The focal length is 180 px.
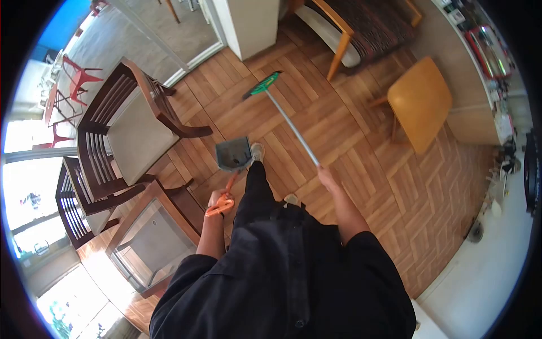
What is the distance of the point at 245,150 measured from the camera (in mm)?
1208

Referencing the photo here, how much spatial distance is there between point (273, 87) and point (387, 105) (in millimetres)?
1143

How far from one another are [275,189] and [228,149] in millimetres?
495

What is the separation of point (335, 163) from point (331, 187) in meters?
0.993

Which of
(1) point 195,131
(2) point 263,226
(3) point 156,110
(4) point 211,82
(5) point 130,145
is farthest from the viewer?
(4) point 211,82

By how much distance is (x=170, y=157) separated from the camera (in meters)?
1.379

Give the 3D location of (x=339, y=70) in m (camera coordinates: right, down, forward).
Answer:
(0.626, -0.948, 1.321)

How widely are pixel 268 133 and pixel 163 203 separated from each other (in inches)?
36.47

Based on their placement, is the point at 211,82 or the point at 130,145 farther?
the point at 211,82

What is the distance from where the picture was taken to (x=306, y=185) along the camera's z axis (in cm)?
143.2

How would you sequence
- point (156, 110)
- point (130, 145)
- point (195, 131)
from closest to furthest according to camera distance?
point (156, 110), point (130, 145), point (195, 131)

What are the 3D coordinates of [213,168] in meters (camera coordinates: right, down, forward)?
(-0.483, -0.041, 1.410)

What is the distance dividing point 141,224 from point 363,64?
284.8cm

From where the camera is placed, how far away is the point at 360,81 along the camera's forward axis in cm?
137.4

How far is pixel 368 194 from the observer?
1.446 meters

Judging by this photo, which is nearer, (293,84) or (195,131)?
(195,131)

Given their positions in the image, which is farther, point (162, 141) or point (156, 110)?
point (162, 141)

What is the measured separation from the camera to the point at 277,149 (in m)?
1.377

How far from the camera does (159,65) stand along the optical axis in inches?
48.12

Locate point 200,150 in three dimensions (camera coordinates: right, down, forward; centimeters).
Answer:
(-60.1, -19.0, 138.8)

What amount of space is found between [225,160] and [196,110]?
555 millimetres

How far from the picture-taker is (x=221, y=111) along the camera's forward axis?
1347 millimetres

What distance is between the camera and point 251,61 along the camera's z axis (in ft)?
4.202
